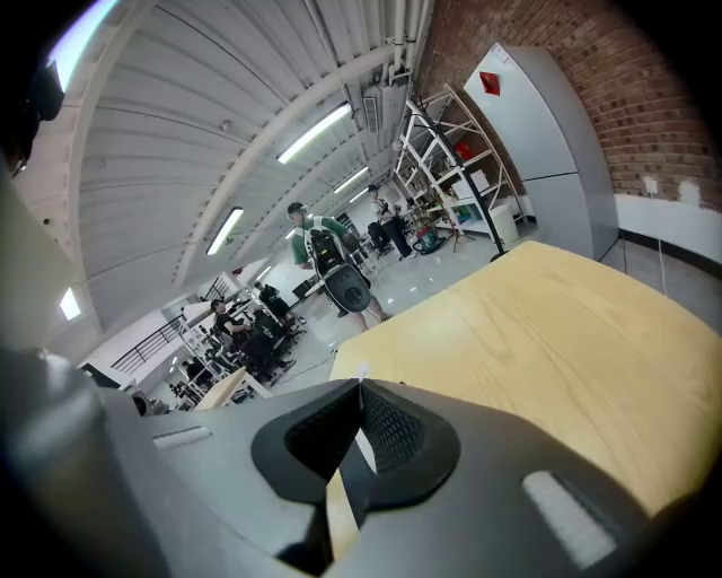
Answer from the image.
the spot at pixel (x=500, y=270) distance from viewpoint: 1 foot
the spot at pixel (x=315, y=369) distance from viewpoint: 7 feet
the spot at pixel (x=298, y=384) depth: 7 feet
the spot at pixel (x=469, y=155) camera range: 5 feet
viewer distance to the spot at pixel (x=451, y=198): 8 feet
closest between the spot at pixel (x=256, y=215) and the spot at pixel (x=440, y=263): the spot at pixel (x=440, y=263)
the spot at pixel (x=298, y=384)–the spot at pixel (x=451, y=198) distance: 12 feet
